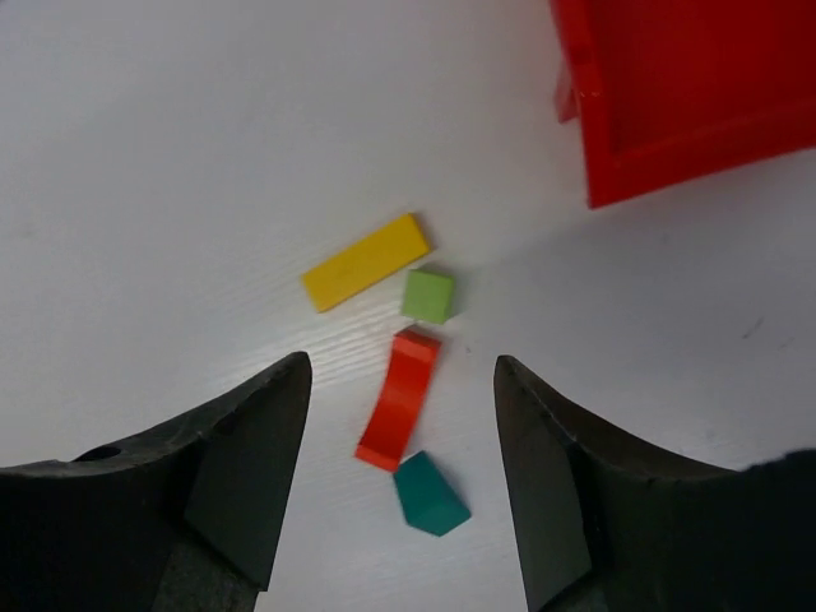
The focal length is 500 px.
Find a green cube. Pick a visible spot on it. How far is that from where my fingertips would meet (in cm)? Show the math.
Where the fingertips would meet: at (399, 366), depth: about 14.9 cm
Green cube: at (429, 290), depth: about 26.8 cm
Forward = object depth - fingertip depth = 26.8 - 14.9 = 11.9 cm
Right of the fingertips: about 1.1 cm
Down from the fingertips: about -2.6 cm
Straight-line distance = sqrt(forward^2 + right^2 + down^2) = sqrt(11.9^2 + 1.1^2 + (-2.6)^2) = 12.2 cm
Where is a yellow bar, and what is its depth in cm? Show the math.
Pixel: (395, 245)
Edges: (310, 294), (421, 231)
Apparent size = sqrt((421 - 310)^2 + (294 - 231)^2) = 128 px
Real size: about 7.4 cm
Distance from the camera = focal length * real size / apparent size = 500 * 7.4 / 128 = 28.9 cm
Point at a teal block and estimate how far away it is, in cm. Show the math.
Pixel: (435, 509)
Edges: (404, 514), (447, 482)
Apparent size = sqrt((447 - 404)^2 + (514 - 482)^2) = 54 px
Real size: about 3.0 cm
Distance from the camera = focal length * real size / apparent size = 500 * 3.0 / 54 = 27.8 cm
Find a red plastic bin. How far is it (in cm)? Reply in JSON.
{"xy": [684, 89], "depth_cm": 25.6}
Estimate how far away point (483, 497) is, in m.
0.29
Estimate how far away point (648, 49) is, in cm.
25.7
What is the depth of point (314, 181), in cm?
29.8
